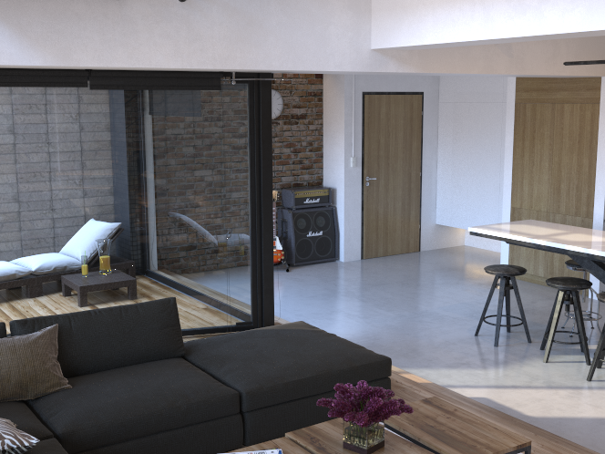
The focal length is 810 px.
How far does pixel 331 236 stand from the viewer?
33.5 ft

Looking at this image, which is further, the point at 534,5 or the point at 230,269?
the point at 230,269

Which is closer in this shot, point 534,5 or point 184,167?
point 534,5

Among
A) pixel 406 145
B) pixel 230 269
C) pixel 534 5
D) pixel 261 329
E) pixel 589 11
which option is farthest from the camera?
pixel 406 145

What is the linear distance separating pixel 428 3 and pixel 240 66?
4.50 feet

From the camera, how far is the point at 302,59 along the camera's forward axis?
5.88 meters

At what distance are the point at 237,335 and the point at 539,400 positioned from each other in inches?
84.6

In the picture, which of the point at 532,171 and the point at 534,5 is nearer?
the point at 534,5

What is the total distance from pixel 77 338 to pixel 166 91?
7.79 feet

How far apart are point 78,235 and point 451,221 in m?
5.92

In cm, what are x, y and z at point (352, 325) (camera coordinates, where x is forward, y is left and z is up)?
(738, -46, -91)

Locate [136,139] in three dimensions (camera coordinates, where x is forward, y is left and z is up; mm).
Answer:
(6139, 1256, 664)

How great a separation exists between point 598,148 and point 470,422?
203 inches

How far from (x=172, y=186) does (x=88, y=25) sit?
5.21 feet

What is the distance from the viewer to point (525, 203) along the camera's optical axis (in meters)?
8.96

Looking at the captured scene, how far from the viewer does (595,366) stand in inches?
231

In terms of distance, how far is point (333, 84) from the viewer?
33.1 feet

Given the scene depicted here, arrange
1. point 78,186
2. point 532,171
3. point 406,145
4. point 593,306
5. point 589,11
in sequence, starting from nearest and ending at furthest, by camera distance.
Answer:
point 589,11, point 78,186, point 593,306, point 532,171, point 406,145

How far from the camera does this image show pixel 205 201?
250 inches

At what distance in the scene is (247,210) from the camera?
6461mm

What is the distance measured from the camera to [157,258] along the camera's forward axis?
6.32 m

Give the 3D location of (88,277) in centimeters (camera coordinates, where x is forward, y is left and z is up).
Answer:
(619, 163, -39)

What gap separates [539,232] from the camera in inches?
273
